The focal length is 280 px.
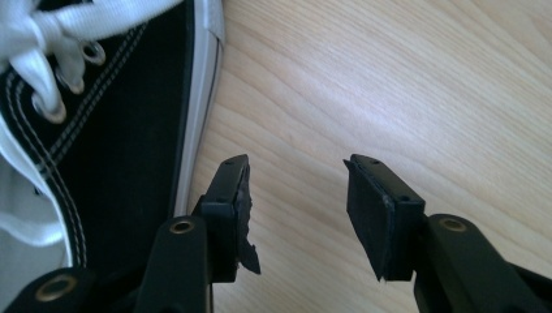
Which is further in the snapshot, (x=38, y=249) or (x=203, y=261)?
(x=38, y=249)

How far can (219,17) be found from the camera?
0.472 feet

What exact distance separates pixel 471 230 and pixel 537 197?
0.416 feet

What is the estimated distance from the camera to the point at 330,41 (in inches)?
6.35

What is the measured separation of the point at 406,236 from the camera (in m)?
0.073

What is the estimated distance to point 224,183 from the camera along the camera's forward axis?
83 mm

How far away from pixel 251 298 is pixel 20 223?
0.341ft

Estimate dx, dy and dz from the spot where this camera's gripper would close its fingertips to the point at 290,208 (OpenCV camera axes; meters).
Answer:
(0.000, 0.019, 0.039)

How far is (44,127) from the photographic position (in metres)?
0.081

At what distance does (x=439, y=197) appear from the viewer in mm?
151

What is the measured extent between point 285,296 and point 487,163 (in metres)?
0.130

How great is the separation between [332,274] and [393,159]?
0.228 feet

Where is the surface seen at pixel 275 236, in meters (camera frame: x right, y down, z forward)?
(0.000, 0.042, 0.150)

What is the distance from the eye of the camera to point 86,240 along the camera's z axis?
0.092 metres

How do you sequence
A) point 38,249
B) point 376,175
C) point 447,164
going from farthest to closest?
point 447,164 → point 38,249 → point 376,175

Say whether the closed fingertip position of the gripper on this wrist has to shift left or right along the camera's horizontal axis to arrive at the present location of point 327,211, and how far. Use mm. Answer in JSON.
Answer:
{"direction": "right", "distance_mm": 19}

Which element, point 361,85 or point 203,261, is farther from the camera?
point 361,85

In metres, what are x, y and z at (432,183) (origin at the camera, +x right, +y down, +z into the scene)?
(0.086, 0.014, 0.152)

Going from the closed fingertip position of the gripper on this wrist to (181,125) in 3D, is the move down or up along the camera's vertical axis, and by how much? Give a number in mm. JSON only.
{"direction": "up", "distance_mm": 22}

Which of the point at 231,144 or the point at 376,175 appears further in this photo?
the point at 231,144

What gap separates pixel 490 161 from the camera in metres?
0.153

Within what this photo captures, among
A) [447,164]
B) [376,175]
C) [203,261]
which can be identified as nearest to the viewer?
[203,261]

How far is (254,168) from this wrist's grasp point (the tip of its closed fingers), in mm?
46

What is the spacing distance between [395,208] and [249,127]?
100 mm

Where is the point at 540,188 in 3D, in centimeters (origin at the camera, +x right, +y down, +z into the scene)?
(14.4, 1.7, 15.1)

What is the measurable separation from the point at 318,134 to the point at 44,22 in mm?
120

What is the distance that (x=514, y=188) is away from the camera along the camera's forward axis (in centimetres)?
15.2
